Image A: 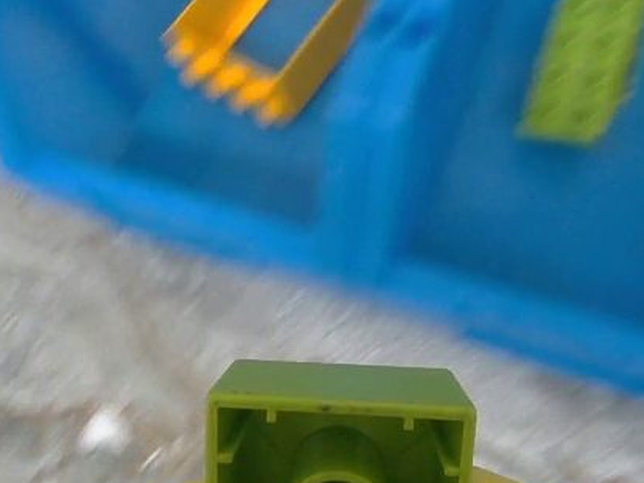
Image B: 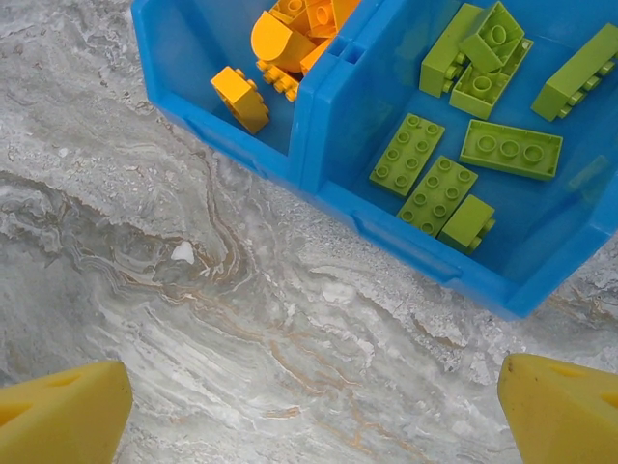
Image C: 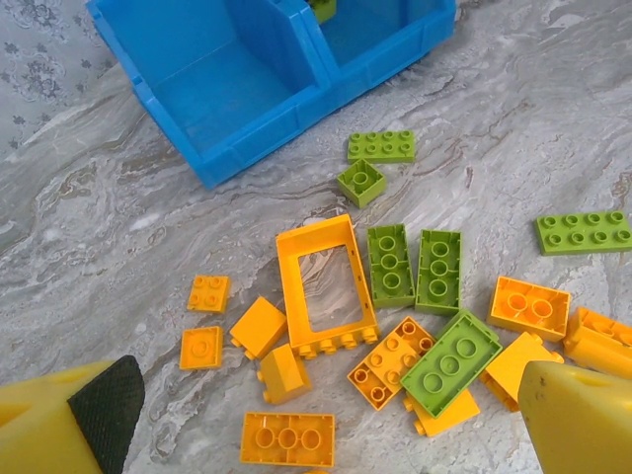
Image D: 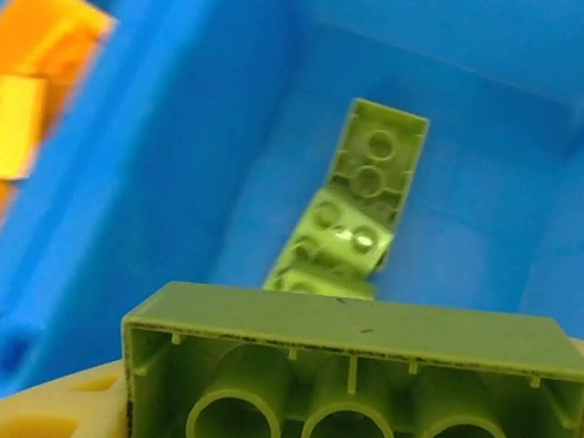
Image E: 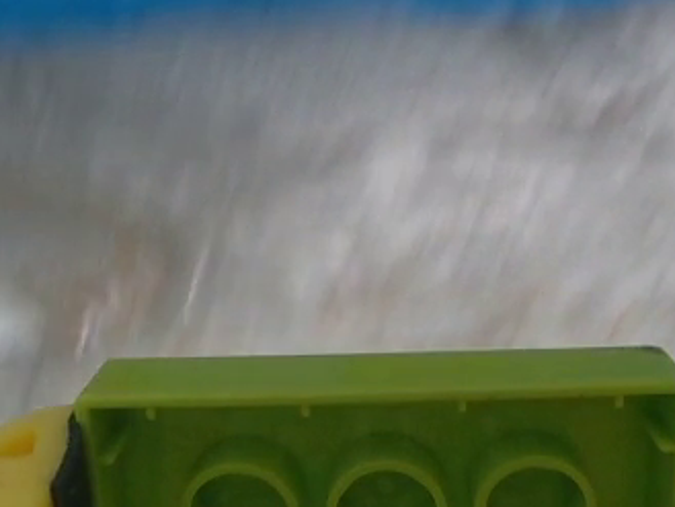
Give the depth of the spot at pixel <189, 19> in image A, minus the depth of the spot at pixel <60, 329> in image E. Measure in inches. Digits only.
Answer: 1.6
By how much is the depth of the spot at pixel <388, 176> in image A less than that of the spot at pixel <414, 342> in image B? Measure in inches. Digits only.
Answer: 3.1
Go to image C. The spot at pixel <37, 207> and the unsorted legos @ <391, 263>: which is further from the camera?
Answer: spot at pixel <37, 207>
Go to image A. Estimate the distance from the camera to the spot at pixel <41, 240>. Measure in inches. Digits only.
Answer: 11.9
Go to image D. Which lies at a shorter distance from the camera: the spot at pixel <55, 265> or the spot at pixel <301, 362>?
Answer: spot at pixel <301, 362>
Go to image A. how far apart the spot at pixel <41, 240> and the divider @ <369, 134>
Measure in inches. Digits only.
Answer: 7.8
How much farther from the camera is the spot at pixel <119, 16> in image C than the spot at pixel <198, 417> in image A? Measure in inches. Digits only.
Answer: 6.4
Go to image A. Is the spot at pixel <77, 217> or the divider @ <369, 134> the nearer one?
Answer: divider @ <369, 134>
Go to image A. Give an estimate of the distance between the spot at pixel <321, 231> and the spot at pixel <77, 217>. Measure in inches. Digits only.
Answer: 6.1
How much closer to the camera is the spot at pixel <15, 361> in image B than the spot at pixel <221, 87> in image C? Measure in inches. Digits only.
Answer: 6.2
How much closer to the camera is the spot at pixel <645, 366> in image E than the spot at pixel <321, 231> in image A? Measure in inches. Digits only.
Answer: 4.7
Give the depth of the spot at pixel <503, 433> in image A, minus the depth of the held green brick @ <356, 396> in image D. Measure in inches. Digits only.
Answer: 6.4
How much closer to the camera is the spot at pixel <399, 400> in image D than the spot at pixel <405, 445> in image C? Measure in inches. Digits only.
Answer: 7.0
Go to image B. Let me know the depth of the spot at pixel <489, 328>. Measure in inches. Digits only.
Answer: 10.0
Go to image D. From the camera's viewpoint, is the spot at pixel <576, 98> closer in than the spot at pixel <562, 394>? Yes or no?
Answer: No.
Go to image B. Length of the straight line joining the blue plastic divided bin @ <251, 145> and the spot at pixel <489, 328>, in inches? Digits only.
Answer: 8.1
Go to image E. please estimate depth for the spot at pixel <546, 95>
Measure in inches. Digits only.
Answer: 10.9
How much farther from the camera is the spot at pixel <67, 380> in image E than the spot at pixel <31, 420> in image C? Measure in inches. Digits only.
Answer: 7.3
